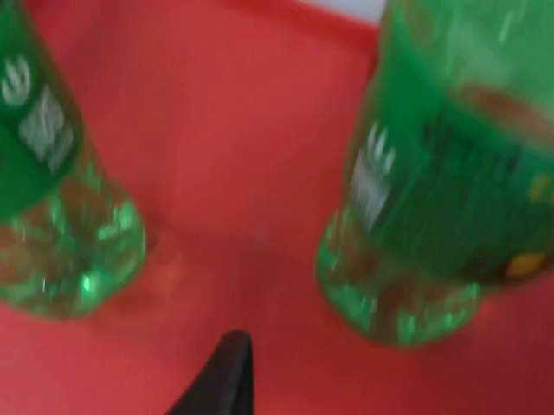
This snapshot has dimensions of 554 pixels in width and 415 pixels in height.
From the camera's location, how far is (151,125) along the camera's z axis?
25.4 cm

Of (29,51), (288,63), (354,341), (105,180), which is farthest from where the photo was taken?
(288,63)

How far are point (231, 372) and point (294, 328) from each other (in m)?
0.124

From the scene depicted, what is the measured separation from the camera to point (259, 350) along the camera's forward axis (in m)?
0.212

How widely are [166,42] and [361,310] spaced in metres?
0.172

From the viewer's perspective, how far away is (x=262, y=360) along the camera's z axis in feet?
0.691

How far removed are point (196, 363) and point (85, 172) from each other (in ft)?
0.318

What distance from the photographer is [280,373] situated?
209 millimetres

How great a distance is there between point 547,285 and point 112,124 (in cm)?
20.9

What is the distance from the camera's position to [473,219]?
0.102 meters

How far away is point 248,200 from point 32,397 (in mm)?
117

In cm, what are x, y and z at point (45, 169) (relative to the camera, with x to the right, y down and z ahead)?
(-5.4, -1.2, 12.4)

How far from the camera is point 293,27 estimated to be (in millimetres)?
278

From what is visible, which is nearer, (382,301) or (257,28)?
(382,301)

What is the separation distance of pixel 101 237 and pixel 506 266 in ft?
0.405

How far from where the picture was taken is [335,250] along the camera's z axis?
19.4 cm

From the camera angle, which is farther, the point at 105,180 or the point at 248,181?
the point at 248,181

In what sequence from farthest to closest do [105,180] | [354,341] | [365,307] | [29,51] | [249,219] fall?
[249,219], [354,341], [365,307], [105,180], [29,51]

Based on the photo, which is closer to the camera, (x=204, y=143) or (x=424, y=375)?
(x=424, y=375)

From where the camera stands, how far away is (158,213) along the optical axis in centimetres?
23.5

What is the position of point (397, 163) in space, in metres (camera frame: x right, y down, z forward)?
(0.024, -0.012, 0.104)

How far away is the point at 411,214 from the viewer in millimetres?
112

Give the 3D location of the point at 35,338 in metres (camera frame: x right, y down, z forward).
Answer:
(-0.096, 0.046, 0.211)
